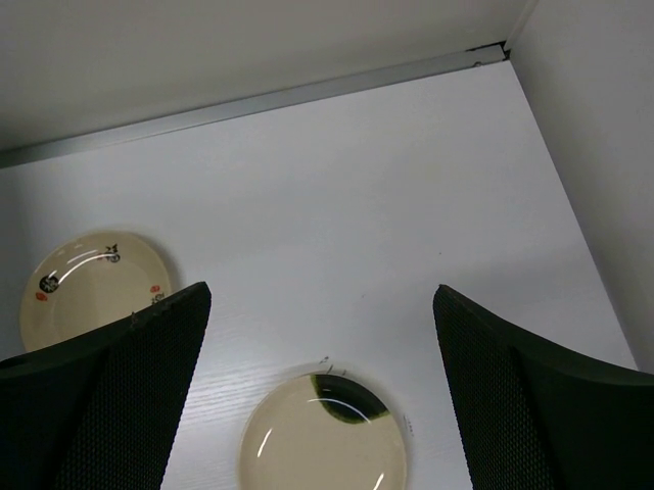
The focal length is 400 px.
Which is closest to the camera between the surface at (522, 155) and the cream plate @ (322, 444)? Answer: the cream plate @ (322, 444)
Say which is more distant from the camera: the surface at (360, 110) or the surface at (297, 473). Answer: the surface at (360, 110)
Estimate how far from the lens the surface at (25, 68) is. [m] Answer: ~0.362 m
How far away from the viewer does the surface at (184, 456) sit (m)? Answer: ~0.370 m
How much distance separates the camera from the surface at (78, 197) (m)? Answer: ~0.439 m
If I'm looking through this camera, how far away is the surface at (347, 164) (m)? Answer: ~0.445 m
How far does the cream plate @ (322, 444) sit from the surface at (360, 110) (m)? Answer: ~0.355 m
